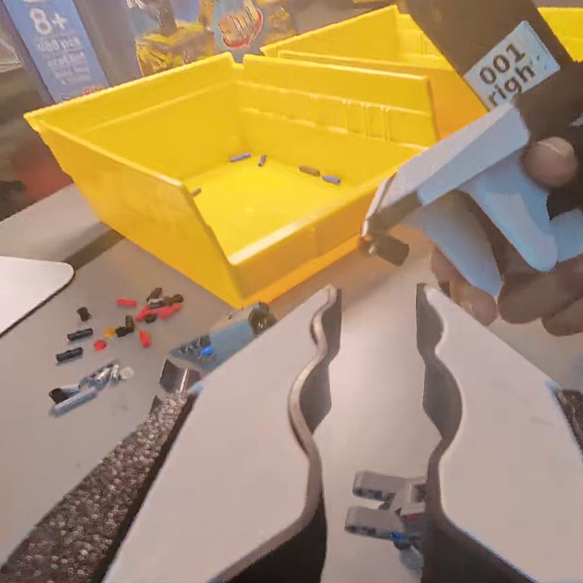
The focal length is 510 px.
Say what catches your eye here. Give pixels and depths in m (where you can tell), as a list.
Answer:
- small grey brick assembly (394, 523): 0.177 m
- yellow bin (146, 160)
- small black peg (392, 248)

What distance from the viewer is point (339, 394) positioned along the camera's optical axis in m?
0.283

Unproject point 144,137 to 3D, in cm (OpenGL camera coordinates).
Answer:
(-13.5, 14.8, -56.1)

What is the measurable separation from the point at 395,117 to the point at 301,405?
376 millimetres

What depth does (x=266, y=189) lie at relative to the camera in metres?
0.535

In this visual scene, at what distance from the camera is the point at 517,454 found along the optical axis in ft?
0.244

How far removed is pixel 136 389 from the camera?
1.079 ft

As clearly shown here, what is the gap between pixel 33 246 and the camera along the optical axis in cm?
53.8

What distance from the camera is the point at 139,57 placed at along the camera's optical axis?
2.115 feet

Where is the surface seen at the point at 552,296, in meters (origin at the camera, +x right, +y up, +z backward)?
(0.121, -0.003, -0.214)

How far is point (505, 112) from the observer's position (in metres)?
0.167

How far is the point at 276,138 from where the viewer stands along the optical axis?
1.876ft
